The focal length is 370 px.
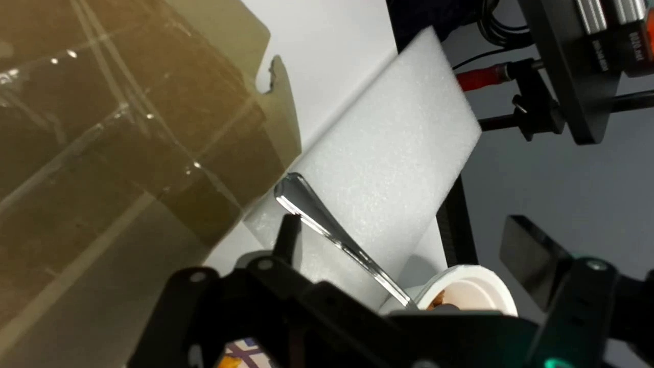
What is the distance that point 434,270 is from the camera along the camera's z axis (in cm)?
31.9

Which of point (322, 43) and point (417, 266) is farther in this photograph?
point (417, 266)

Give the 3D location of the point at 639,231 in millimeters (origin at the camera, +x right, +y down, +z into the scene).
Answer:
(896, 133, 1087)

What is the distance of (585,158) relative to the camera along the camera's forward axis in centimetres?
116.8

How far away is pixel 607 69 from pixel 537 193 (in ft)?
3.58

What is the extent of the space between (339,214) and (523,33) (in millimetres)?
609

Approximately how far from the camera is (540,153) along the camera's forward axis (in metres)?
1.27

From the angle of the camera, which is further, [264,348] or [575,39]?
[575,39]

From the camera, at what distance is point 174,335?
86 mm

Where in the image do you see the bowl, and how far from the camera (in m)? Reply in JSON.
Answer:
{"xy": [497, 285], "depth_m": 0.276}

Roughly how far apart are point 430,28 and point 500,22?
0.49m

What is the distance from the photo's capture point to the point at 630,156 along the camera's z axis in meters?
1.08

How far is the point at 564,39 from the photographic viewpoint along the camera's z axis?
28.5 centimetres

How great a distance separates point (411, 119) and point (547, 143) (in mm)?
1158

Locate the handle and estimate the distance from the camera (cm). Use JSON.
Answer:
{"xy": [339, 234], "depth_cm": 20.8}

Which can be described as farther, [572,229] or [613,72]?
[572,229]

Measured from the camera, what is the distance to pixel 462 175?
149.8 centimetres

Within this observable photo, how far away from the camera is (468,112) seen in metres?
0.35

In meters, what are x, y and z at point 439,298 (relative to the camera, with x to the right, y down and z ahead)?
(0.082, 0.084, 0.280)
